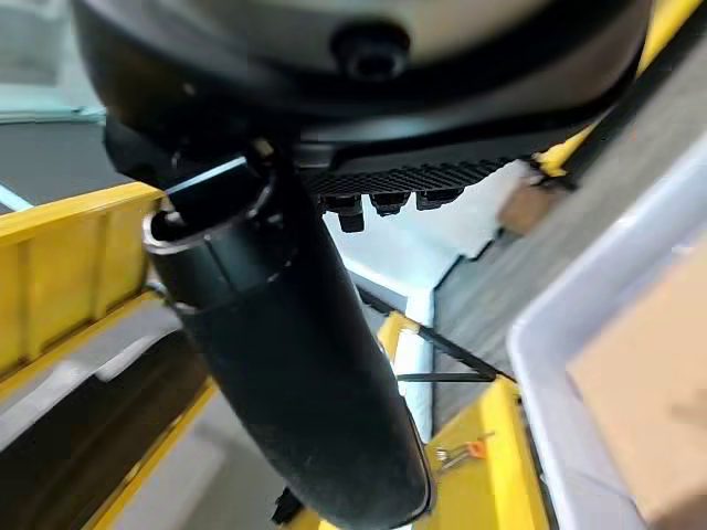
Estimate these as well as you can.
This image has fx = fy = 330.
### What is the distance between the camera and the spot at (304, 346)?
6.6 centimetres

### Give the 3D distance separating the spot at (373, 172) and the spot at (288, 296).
3.0 centimetres

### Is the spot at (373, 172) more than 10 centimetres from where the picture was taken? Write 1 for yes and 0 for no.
0

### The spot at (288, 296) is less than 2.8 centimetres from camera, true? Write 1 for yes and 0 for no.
0

